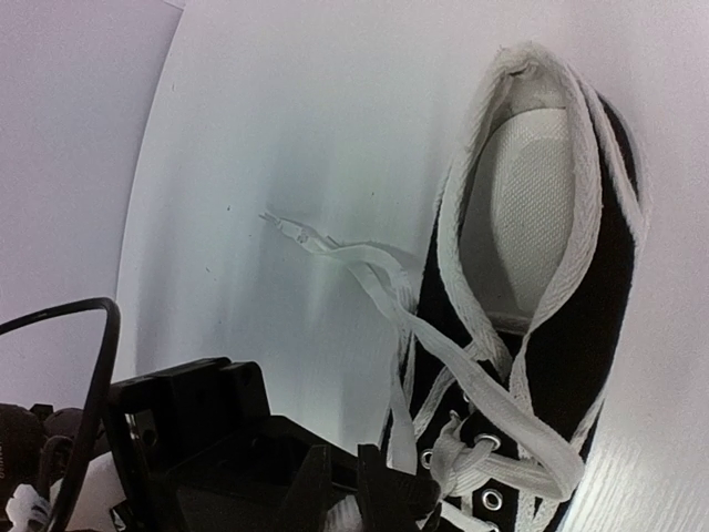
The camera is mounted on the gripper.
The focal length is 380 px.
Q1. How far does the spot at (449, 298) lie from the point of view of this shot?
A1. 114 millimetres.

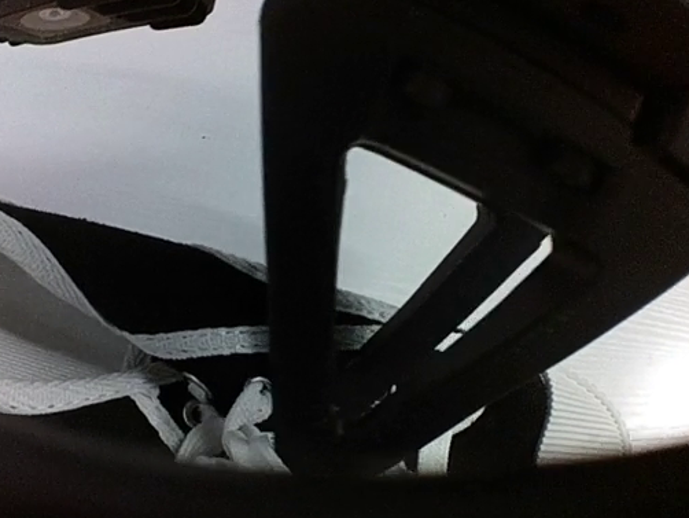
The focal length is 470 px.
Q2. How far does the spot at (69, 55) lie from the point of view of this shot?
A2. 215 millimetres.

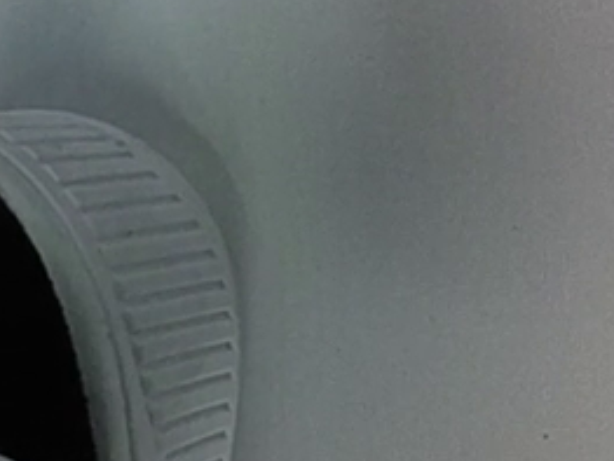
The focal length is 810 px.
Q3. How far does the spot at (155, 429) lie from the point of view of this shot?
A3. 110 millimetres.

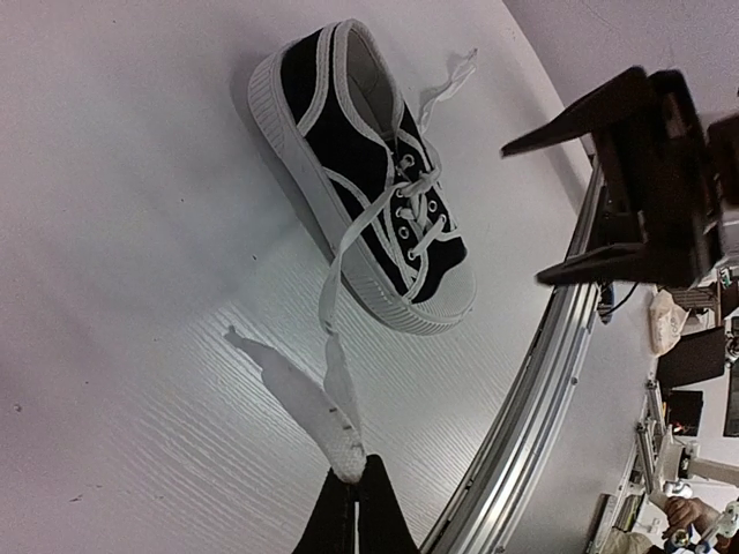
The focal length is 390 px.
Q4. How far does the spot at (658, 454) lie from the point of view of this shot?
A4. 743 millimetres.

